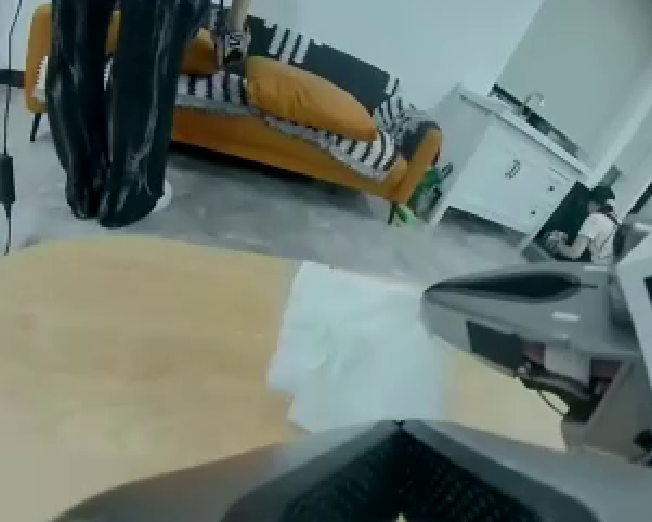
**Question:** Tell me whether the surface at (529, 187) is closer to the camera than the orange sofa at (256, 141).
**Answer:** Nope

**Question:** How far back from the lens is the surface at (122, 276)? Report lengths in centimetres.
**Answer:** I'd estimate 28.7 centimetres.

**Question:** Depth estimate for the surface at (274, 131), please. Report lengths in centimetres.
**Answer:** 119.0 centimetres.

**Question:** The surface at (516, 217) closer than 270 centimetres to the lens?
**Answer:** Yep

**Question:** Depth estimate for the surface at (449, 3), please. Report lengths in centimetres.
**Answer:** 141.8 centimetres.

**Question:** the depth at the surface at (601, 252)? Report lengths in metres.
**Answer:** Estimated at 1.464 metres.

